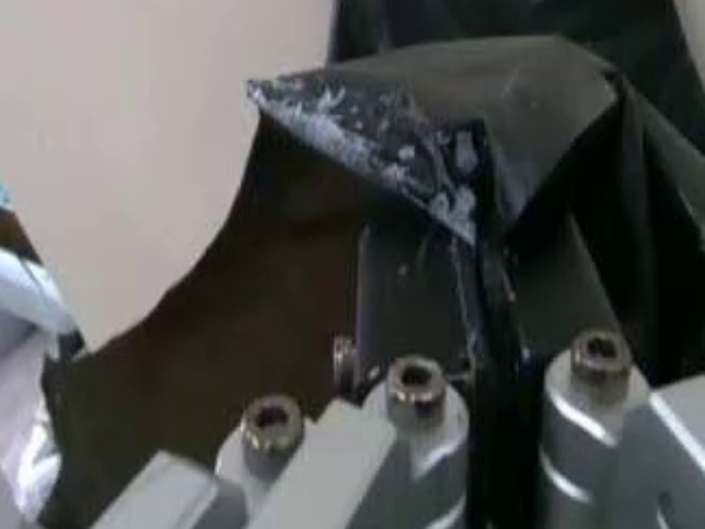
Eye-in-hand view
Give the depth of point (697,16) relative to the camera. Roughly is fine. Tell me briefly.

From the viewpoint of this photo, point (697,16) is 45 centimeters away.

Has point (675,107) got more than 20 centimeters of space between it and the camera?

yep

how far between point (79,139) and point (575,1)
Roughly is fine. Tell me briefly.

As the crow flies, point (79,139) to point (575,1) is 51 centimeters.

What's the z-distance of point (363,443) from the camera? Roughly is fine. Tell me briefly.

The range from the camera to point (363,443) is 8 centimeters.

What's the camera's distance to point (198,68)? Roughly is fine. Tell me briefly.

From the viewpoint of this photo, point (198,68) is 63 centimeters away.

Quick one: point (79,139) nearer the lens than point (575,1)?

nope

